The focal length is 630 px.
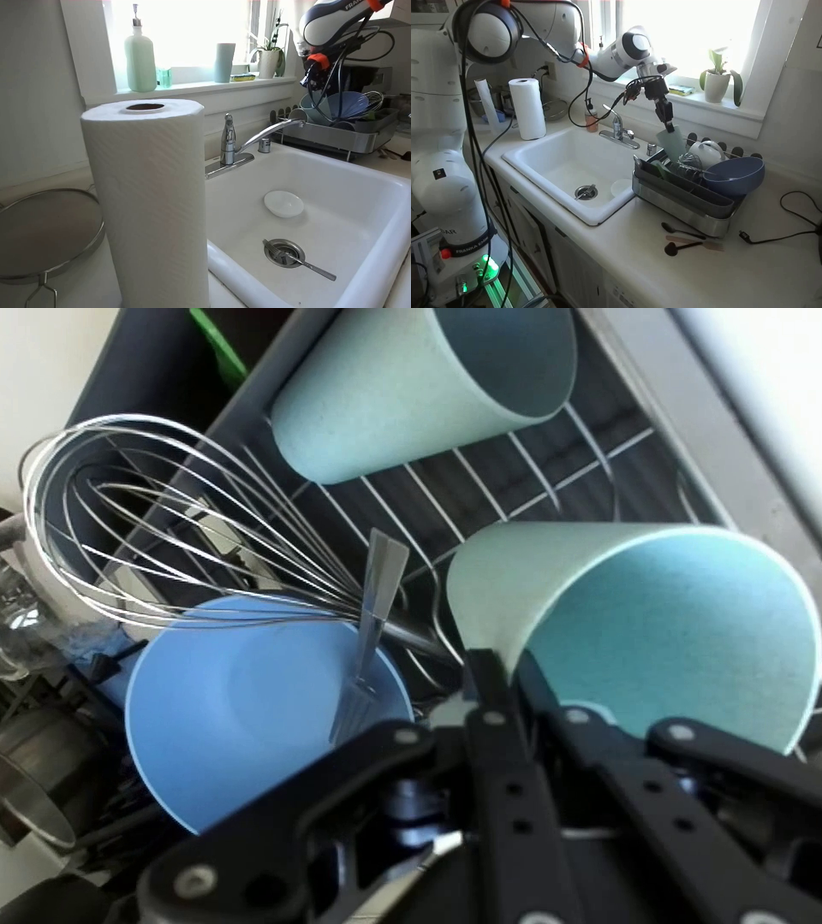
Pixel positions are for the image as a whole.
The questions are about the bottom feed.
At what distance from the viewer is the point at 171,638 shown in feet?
1.167

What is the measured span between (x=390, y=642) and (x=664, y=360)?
21.6cm

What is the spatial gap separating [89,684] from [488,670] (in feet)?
2.470

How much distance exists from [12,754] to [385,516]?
666 mm

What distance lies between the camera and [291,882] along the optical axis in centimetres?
8.5

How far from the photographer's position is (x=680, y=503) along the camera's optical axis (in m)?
0.306

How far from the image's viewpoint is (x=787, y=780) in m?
0.108

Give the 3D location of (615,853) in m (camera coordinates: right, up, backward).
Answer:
(0.030, -0.035, -0.093)

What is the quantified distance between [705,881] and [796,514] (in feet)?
0.937

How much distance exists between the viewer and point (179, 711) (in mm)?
392

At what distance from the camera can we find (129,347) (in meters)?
0.266

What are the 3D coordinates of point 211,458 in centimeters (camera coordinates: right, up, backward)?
(-9.1, 7.2, -28.4)

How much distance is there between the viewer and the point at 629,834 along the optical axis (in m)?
0.093

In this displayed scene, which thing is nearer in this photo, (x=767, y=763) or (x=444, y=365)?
(x=767, y=763)

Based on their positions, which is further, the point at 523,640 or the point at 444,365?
the point at 444,365

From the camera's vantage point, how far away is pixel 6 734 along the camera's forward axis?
793 millimetres

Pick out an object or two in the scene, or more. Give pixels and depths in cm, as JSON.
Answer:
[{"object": "pale blue cup", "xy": [648, 626], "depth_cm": 21.3}]

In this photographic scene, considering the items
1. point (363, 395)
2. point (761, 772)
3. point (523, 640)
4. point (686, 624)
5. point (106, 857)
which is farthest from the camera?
point (106, 857)
